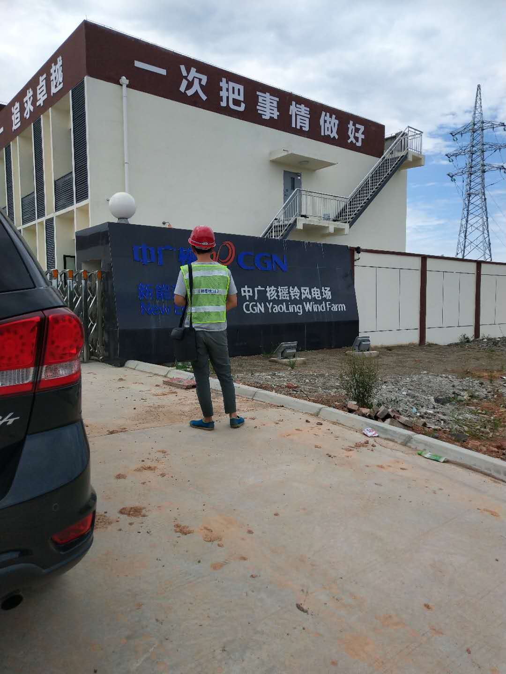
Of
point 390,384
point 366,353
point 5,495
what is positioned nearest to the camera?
point 5,495

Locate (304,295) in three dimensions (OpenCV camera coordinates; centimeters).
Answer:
(119, -97, 1145)

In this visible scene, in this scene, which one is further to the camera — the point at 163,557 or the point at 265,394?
the point at 265,394

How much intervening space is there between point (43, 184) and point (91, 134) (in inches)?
212

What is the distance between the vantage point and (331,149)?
75.5 feet

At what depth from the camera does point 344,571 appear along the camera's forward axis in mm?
2475

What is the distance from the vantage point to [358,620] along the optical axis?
2127 millimetres

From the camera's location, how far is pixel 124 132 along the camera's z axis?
16.8 meters

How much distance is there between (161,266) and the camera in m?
9.05

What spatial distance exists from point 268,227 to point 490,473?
1818 centimetres

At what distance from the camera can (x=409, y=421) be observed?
5164 millimetres

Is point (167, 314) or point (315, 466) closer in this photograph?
point (315, 466)

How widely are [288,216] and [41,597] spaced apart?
791 inches

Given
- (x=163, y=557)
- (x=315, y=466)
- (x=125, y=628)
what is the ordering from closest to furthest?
(x=125, y=628) → (x=163, y=557) → (x=315, y=466)

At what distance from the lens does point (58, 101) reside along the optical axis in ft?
58.5

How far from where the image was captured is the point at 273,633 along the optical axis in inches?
79.7

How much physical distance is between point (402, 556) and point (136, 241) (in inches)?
289

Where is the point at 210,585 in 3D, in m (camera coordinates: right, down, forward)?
(-0.20, 1.16, 2.31)

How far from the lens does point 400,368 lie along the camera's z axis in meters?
9.70

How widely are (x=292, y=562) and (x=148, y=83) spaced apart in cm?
1815

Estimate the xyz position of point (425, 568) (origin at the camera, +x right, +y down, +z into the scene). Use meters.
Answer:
(0.88, 1.18, 2.53)

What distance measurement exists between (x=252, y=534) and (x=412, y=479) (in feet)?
4.86

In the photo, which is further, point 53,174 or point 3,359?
point 53,174
